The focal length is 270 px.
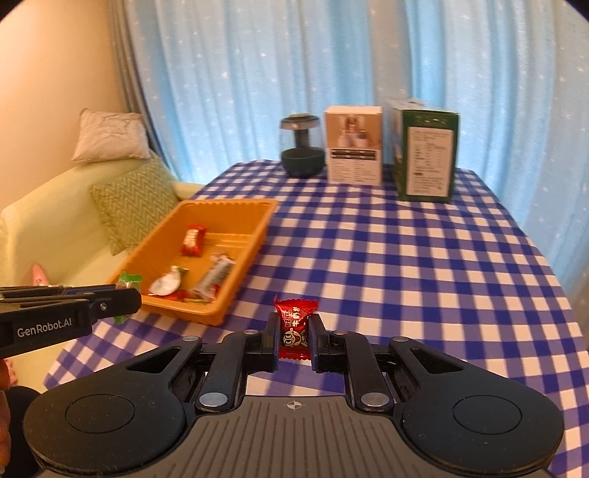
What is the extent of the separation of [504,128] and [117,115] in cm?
181.4

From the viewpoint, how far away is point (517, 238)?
1.348 ft

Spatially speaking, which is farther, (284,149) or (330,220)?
(284,149)

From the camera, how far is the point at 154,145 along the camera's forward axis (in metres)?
1.362

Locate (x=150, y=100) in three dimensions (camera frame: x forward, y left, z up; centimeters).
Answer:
(118.6, 78.6, 84.4)

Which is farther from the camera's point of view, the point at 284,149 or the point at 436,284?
the point at 284,149

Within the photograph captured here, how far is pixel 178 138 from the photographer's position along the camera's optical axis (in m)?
1.345

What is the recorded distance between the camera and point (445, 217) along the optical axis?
1.620 ft

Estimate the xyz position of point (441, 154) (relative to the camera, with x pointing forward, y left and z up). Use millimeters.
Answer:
(482, -302, 206)

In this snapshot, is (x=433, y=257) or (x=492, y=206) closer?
(x=433, y=257)

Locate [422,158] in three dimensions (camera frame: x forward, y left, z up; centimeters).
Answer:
(50.0, -26.3, 19.7)

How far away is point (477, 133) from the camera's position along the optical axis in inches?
24.85

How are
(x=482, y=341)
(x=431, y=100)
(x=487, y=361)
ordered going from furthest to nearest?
(x=431, y=100) > (x=482, y=341) > (x=487, y=361)

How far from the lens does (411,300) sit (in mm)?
352

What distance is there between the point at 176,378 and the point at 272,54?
42.18 inches

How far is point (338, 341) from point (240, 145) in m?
1.201

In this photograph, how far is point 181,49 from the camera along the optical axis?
3.159ft

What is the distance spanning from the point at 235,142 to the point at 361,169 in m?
0.733

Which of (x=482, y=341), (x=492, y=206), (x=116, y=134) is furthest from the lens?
(x=116, y=134)

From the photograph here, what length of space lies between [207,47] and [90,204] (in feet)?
3.007

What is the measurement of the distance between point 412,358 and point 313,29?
98.0 cm

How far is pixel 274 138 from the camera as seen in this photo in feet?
3.475

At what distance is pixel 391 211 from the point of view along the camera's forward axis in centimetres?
53.3
